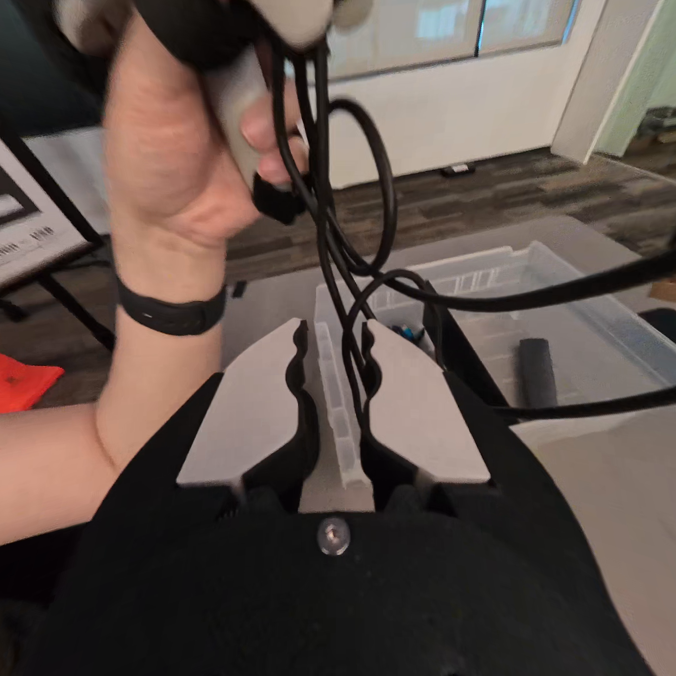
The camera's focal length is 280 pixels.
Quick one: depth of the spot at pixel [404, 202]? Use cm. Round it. 233
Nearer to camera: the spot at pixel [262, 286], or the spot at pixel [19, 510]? spot at pixel [19, 510]
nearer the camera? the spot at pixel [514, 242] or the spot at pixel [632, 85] spot at pixel [514, 242]
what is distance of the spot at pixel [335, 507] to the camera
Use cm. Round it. 27
